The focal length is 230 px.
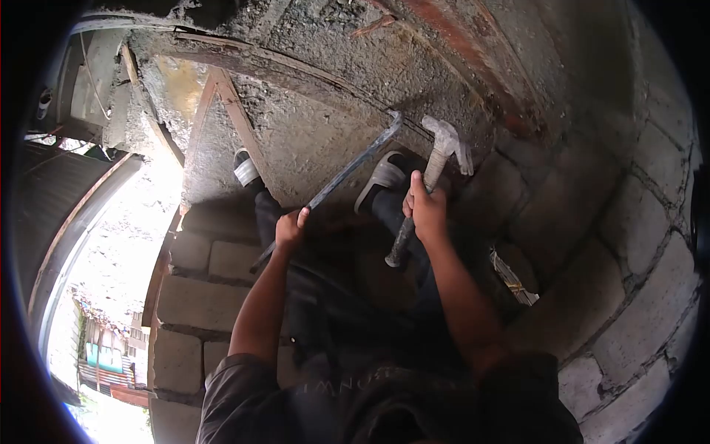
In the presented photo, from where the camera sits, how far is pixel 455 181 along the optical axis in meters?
0.762

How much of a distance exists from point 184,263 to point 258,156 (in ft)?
1.568

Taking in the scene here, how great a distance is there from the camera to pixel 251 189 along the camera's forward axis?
3.234ft

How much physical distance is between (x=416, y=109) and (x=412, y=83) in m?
0.068

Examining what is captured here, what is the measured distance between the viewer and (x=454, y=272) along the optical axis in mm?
355

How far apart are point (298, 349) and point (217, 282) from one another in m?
0.449

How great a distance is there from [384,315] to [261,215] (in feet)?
1.786

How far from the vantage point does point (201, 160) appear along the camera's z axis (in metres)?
0.749

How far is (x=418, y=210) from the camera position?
1.242ft

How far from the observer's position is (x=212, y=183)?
82.7 centimetres

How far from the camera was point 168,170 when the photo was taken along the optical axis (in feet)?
4.649

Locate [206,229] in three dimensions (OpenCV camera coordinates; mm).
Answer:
(-652, 30, 787)

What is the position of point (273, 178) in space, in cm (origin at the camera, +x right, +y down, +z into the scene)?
(-29.3, -14.8, 70.6)

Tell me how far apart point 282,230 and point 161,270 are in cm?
55.6

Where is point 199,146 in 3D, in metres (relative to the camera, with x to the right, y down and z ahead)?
(-0.662, -0.311, 0.709)

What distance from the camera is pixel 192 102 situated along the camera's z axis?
29.36 inches

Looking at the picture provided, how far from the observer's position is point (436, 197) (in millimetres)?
378

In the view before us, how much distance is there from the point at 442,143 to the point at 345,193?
0.555m
